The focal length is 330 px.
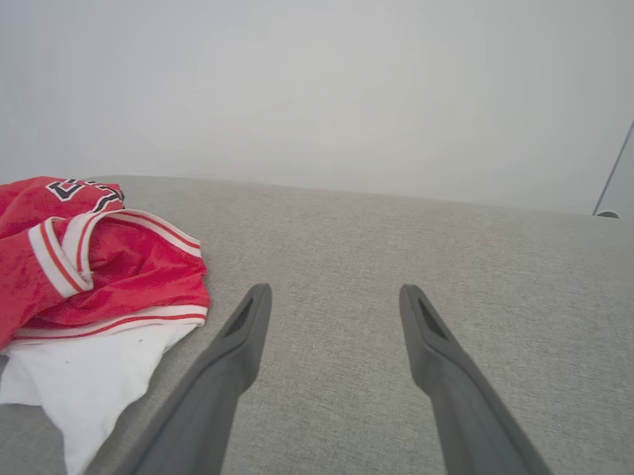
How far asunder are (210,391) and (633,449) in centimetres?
22.6

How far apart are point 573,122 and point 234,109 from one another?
591 mm

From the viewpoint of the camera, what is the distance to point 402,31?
51.0cm

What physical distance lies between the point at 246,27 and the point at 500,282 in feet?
1.902

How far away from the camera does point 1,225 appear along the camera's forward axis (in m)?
0.249

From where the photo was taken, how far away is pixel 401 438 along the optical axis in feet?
0.564

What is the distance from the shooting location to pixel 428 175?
1.989 feet

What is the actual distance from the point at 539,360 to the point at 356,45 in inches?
20.63

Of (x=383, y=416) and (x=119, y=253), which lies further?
(x=119, y=253)

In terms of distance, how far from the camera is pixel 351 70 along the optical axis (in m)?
0.564

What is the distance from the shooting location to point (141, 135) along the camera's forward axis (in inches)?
30.87

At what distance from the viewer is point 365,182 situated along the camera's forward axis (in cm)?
65.5

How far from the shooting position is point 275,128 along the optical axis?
2.175 ft

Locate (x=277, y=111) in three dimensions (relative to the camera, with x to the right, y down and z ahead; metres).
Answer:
(-0.075, -0.239, 0.644)

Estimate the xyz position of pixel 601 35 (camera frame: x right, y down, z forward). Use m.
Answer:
(0.387, -0.277, 0.426)

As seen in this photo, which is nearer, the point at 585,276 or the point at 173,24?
the point at 585,276

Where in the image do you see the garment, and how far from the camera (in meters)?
(75, 270), 0.244 meters
